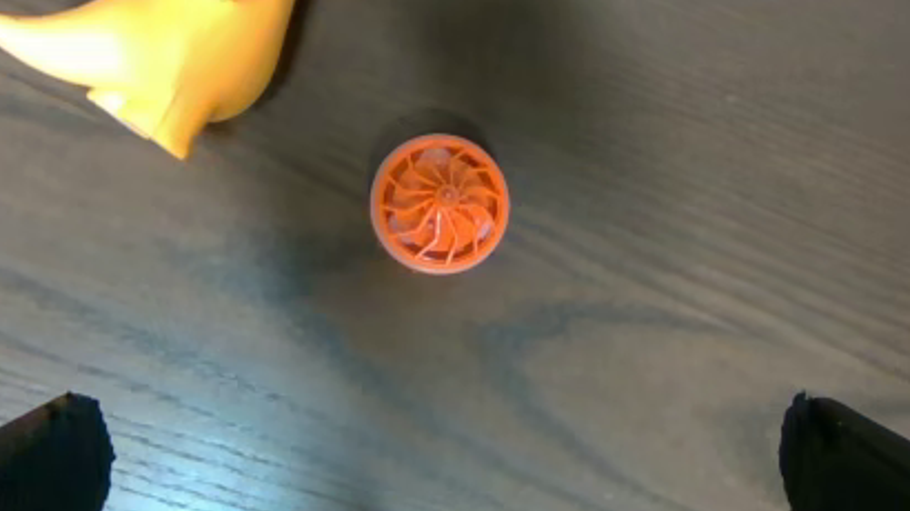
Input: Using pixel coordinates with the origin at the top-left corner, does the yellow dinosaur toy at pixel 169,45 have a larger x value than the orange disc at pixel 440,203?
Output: No.
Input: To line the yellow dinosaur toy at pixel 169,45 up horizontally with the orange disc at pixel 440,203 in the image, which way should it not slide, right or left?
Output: Left.
